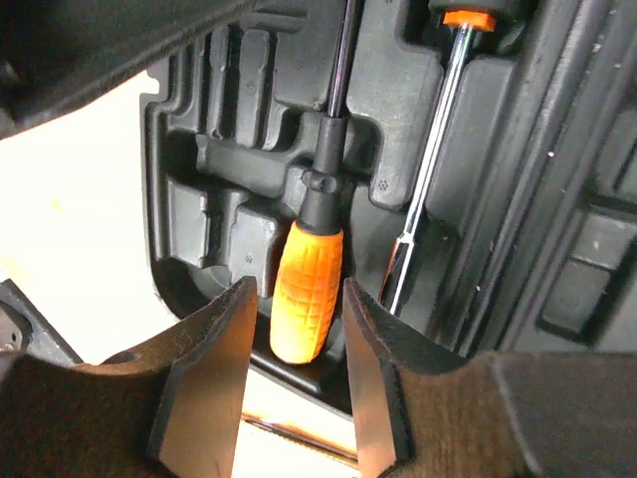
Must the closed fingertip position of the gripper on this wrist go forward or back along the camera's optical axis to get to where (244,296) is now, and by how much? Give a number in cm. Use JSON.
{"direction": "back", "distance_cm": 2.7}

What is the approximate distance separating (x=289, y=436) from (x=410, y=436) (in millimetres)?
189

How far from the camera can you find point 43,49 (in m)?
0.085

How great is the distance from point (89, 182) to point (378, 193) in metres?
0.205

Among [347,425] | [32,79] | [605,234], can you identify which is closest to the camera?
[32,79]

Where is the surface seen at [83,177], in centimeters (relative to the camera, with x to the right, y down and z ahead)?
(-15.2, -3.8, 25.0)

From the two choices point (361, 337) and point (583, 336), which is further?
point (583, 336)

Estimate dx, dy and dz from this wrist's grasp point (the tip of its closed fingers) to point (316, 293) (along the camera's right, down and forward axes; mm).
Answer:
(7, 3, 4)

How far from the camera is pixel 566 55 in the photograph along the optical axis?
9.4cm

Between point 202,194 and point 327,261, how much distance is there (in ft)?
0.213

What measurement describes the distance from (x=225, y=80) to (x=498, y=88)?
9.8 centimetres

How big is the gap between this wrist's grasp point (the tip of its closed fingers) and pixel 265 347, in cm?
4.3

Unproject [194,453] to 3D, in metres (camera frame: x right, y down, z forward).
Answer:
(-0.023, 0.041, 0.073)

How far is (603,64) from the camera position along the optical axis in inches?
3.57

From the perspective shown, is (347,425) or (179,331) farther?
(347,425)

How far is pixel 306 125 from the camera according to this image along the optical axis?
154 millimetres

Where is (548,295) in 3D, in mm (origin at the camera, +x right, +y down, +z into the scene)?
(71, 18, 116)

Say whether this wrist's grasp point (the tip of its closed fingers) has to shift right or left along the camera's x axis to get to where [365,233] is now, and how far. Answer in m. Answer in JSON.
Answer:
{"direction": "right", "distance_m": 0.025}

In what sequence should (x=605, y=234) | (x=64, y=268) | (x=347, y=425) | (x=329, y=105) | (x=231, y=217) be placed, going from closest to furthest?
(x=605, y=234) < (x=329, y=105) < (x=231, y=217) < (x=347, y=425) < (x=64, y=268)

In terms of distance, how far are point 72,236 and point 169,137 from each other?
15.7 cm

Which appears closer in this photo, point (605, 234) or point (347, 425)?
point (605, 234)

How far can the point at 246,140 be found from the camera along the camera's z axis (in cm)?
15.3

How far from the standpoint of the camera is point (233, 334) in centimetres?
10.3

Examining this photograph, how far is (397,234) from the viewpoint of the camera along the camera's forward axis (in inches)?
5.53

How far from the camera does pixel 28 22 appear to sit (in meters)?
0.081

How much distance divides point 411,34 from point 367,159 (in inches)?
1.73

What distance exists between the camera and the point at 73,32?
86mm
